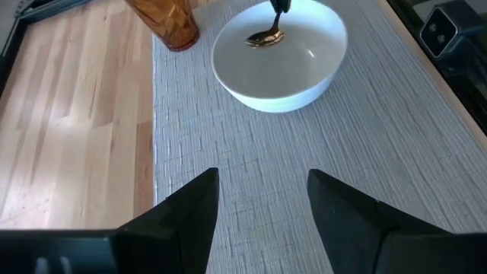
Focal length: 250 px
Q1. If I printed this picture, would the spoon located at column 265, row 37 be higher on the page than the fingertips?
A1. Yes.

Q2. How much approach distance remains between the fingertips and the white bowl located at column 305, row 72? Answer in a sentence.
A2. The along-axis distance from the fingertips to the white bowl located at column 305, row 72 works out to 25.0 centimeters.

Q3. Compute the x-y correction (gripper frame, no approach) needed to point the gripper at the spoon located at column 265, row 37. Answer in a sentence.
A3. In the end effector's frame, pointing the fingers straight at the spoon located at column 265, row 37 calls for a shift of 1.6 centimeters right and 7.1 centimeters up.

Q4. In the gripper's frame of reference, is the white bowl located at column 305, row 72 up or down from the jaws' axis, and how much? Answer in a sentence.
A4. The gripper's vertical error to the white bowl located at column 305, row 72, expressed in its own frame, is 2.6 centimeters up.

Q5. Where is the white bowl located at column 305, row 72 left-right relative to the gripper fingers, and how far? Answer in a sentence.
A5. To be in line with the white bowl located at column 305, row 72, the fingertips should slide 7.1 centimeters right.

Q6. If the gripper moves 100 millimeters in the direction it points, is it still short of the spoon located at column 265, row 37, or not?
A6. yes

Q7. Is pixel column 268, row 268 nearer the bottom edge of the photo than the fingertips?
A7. Yes.

